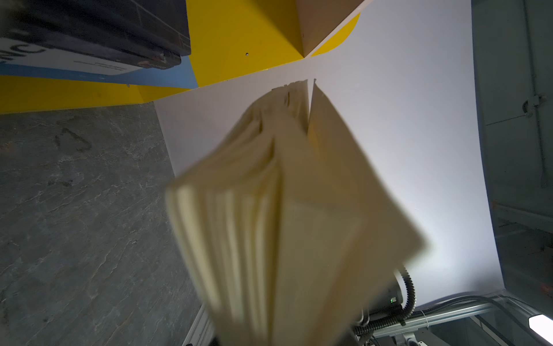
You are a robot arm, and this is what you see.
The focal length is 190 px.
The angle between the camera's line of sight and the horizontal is 3 degrees.
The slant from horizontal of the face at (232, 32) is 90 degrees.
